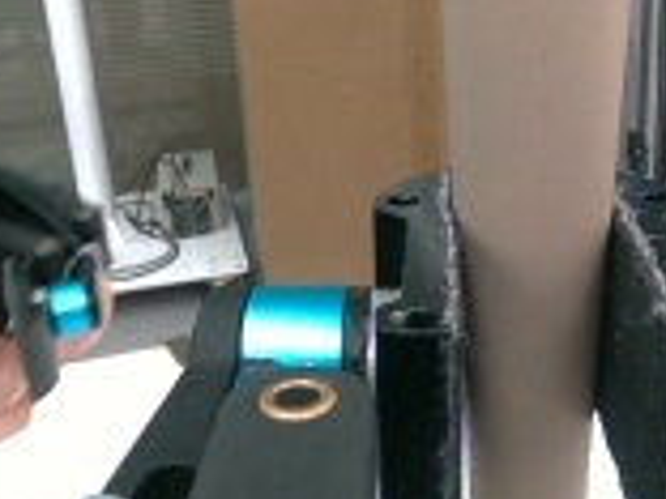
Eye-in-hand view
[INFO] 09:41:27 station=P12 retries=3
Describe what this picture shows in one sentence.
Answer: A black gripper with a bright blue cylindrical part holds a tan, cardboard-like upright object between its jaws, with a hand, a similar black and blue device and some cables on a white surface in the background.
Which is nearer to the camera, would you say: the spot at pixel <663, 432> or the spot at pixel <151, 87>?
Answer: The spot at pixel <663, 432> is in front.
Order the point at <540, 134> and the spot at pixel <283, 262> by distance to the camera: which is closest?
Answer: Going with the point at <540, 134>.
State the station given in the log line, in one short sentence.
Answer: The station is P12.
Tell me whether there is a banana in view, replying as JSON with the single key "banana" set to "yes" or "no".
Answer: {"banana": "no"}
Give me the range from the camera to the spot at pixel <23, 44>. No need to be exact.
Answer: 2.6 metres from the camera.
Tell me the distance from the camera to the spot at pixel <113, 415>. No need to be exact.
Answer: It's 0.6 metres away.
